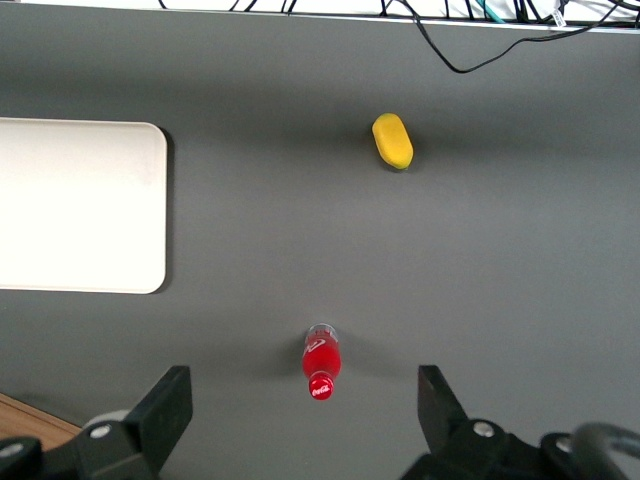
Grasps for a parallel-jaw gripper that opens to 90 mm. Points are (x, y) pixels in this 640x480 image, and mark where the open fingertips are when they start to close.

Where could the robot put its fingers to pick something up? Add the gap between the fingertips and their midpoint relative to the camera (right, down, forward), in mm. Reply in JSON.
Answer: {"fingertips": [[368, 156], [412, 132]], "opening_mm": 77, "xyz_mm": [100, -147, 591]}

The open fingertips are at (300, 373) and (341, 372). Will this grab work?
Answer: Yes

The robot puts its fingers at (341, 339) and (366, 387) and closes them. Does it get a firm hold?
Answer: No

